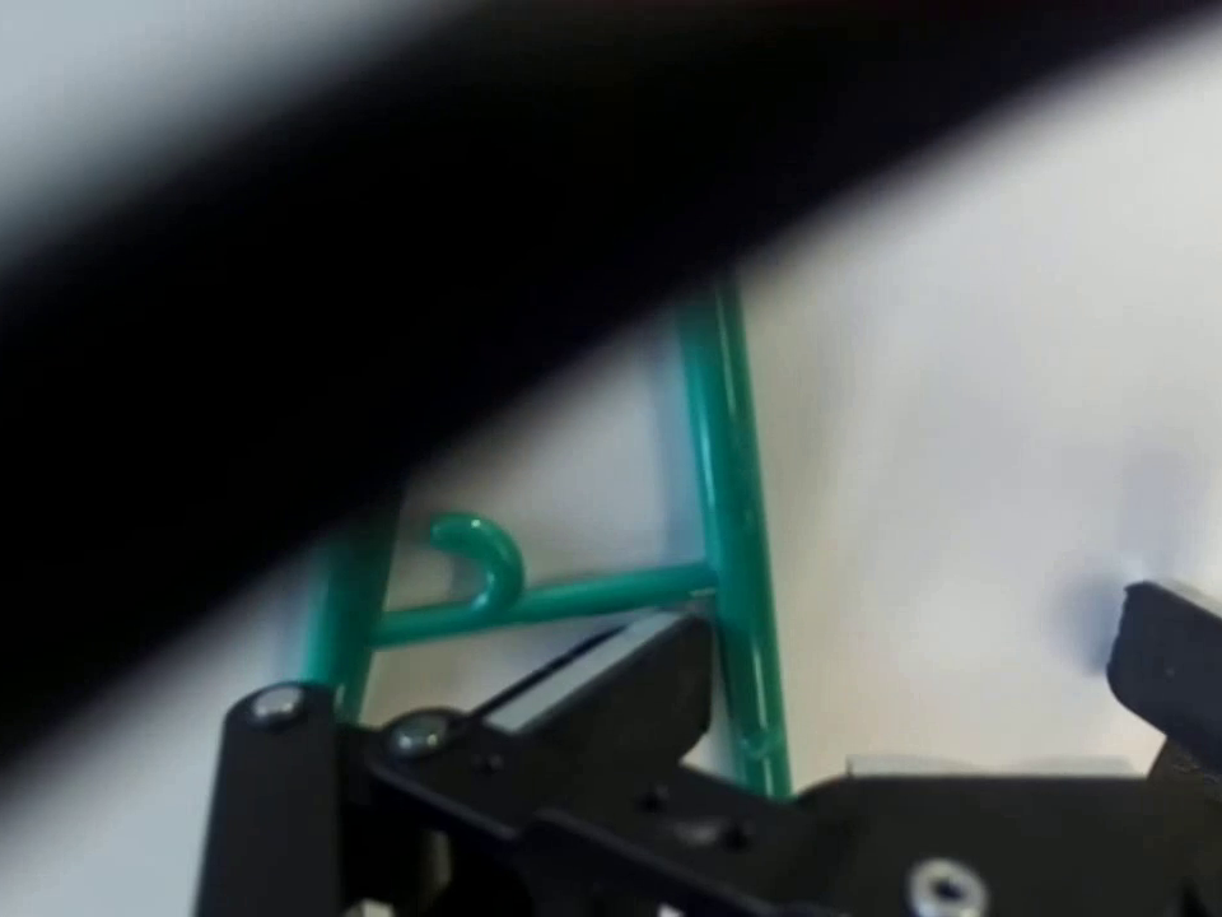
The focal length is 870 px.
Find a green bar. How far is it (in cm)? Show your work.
Pixel: (633, 590)
Edges: (375, 630), (715, 578)
Apparent size = √((715 - 375)² + (630 - 578)²) = 344 px
Real size ≈ 5.0 cm
Distance = focal length × real size / apparent size = 870 × 5.0 / 344 = 12.6 cm
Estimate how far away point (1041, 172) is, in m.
0.119
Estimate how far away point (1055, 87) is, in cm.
11.6
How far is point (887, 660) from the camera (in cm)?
13.6
